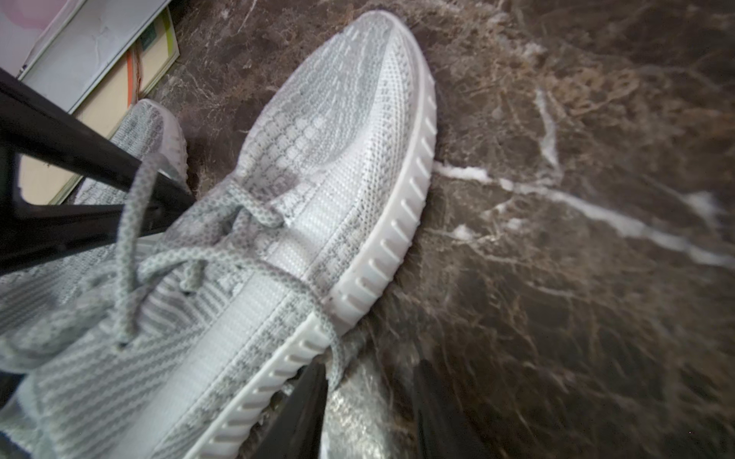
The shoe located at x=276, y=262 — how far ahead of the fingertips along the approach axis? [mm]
20 mm
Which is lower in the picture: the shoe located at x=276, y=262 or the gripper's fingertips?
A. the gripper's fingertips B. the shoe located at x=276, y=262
A
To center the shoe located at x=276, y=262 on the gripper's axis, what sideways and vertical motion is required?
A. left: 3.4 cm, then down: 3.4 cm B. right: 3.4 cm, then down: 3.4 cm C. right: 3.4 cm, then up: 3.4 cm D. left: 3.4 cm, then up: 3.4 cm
D
